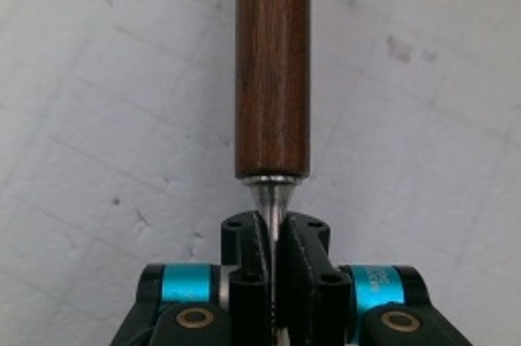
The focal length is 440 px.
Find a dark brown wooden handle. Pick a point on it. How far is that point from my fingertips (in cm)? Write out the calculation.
Where the fingertips would meet: at (266, 257), depth: about 11.4 cm
Dark brown wooden handle: at (272, 29), depth: about 8.9 cm
Ahead = object depth - fingertip depth = 8.9 - 11.4 = -2.5 cm
Right of the fingertips: about -0.1 cm
Down from the fingertips: about -4.8 cm
Straight-line distance = sqrt(ahead^2 + right^2 + down^2) = sqrt((-2.5)^2 + (-0.1)^2 + (-4.8)^2) = 5.4 cm
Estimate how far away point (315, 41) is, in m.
0.133
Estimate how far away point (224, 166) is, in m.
0.127
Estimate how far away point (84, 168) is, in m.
0.126
